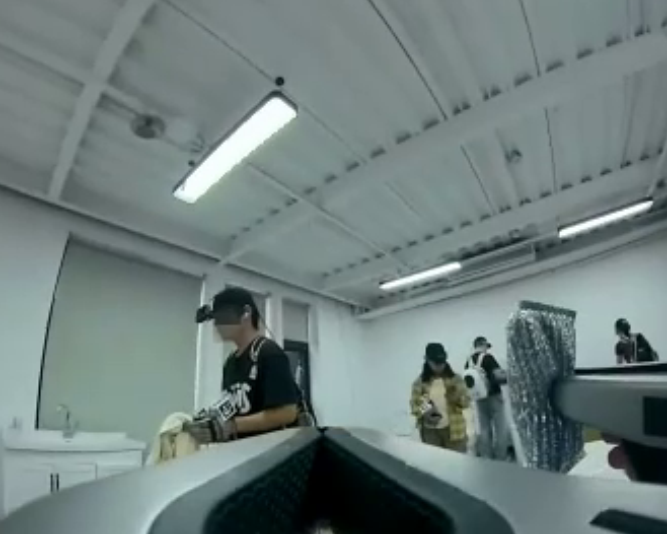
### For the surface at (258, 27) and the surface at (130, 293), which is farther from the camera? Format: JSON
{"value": "surface at (130, 293)"}

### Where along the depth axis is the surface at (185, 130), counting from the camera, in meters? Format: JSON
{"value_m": 1.60}

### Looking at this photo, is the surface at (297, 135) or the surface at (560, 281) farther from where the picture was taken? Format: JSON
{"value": "surface at (560, 281)"}

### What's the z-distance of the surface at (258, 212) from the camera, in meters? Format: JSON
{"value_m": 2.92}

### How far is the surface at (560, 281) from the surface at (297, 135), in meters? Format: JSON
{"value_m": 3.91}

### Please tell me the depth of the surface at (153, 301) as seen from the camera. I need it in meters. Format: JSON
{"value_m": 2.82}

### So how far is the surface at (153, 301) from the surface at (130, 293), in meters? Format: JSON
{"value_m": 0.24}

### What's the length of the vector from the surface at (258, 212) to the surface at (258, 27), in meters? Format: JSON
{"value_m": 1.77}

